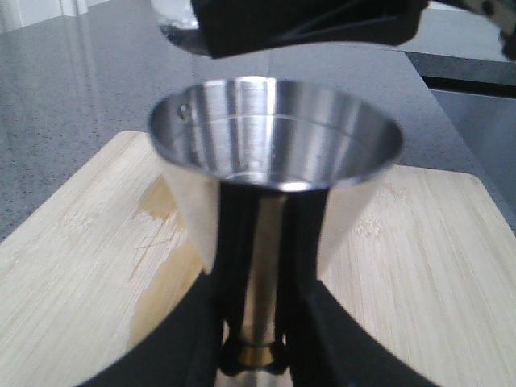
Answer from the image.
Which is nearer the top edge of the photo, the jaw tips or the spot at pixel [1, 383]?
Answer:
the jaw tips
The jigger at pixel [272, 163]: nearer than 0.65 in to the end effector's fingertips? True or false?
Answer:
false
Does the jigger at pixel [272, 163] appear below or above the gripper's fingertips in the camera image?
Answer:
above
